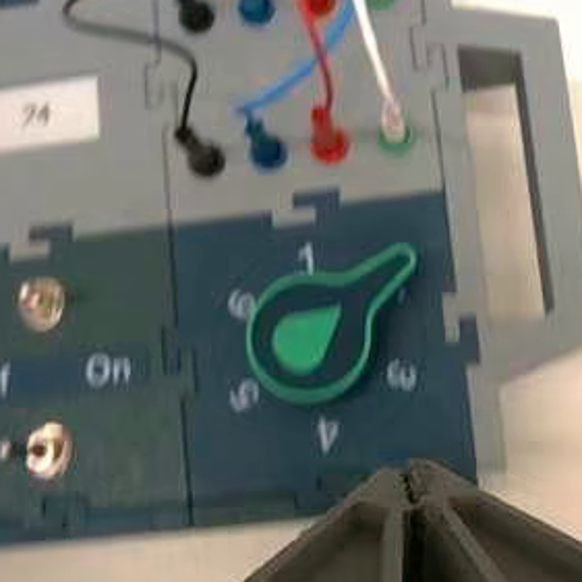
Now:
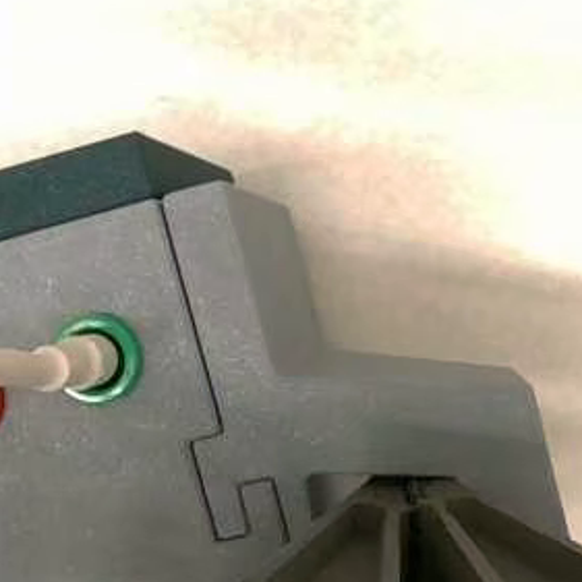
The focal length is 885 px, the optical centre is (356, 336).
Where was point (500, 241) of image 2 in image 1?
out of view
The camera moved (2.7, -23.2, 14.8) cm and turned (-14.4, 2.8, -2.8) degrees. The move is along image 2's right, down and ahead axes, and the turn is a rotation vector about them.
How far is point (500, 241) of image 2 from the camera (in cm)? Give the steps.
In image 1: out of view, so can't triangulate
Depth: about 21.2 cm
